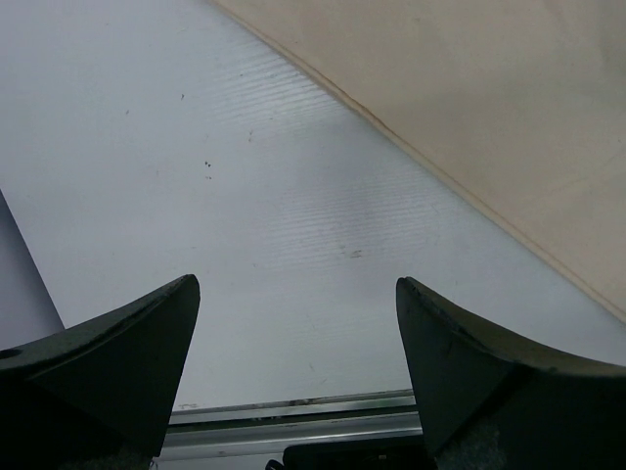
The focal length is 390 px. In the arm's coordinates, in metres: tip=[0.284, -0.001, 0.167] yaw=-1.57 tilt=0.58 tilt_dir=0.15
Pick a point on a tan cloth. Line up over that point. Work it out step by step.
Tan cloth: at (501, 92)
Spot straight below the gripper: (327, 201)
Gap right in the picture ≈ 0.114 m
Gap up in the picture ≈ 0.077 m
Picture right, in the arm's axes = (cos(yaw), sin(yaw)) = (cos(-1.57), sin(-1.57)) = (0.001, -1.000)
Picture up, in the arm's axes = (-sin(yaw), cos(yaw)) = (1.000, 0.001)
Move = gap right × picture right + gap up × picture up = 0.114 × (0.001, -1.000) + 0.077 × (1.000, 0.001) = (0.077, -0.114) m
Target = tip + move = (0.284, -0.001) + (0.077, -0.114) = (0.361, -0.115) m
Distance to move = √(0.077² + (-0.114)²) = 0.138 m
Already lined up (within 0.02 m)? 0.138 ≥ 0.02, so no
